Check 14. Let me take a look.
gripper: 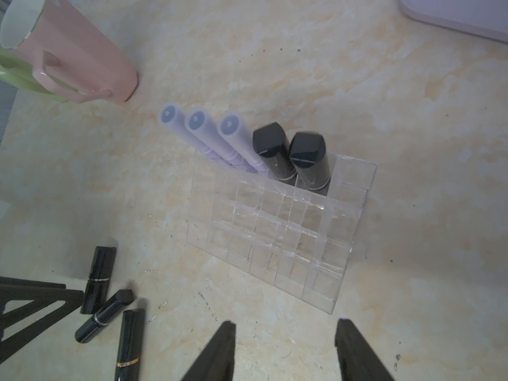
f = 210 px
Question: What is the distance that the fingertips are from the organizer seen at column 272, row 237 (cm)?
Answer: Distance from the fingertips to the organizer seen at column 272, row 237: 12.0 cm.

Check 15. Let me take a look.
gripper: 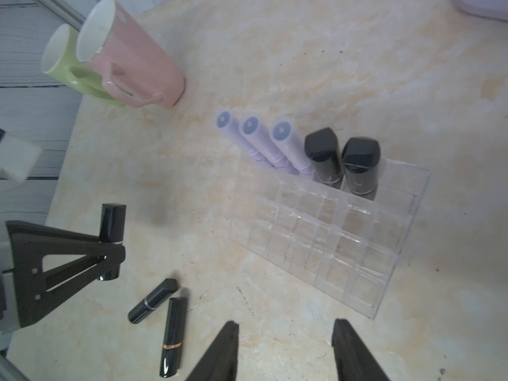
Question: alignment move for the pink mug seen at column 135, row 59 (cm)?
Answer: For the TCP to aim directly at the pink mug seen at column 135, row 59, the required in-plane correction is 19.1 cm left and 11.9 cm up.

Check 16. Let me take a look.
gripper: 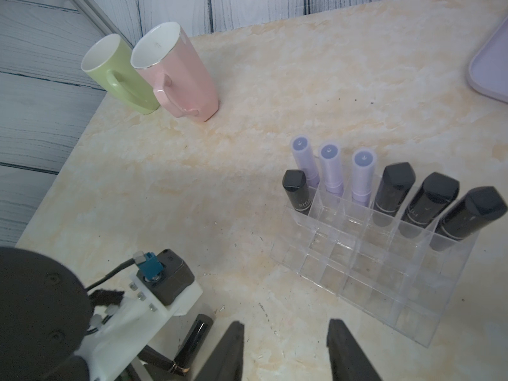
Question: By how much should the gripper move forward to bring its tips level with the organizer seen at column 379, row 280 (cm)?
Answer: Depth-wise, along the approach, the organizer seen at column 379, row 280 lies in front of the fingers by 9.5 cm.

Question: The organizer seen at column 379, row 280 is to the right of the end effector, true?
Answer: Yes

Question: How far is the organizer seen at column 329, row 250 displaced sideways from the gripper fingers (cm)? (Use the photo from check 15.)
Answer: The lateral move that lines the hand up with the organizer seen at column 329, row 250 is 4.2 cm right.

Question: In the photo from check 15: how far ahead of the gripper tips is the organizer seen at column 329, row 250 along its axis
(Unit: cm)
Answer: The remaining forward travel before the fingers are even with the organizer seen at column 329, row 250 is 10.3 cm.

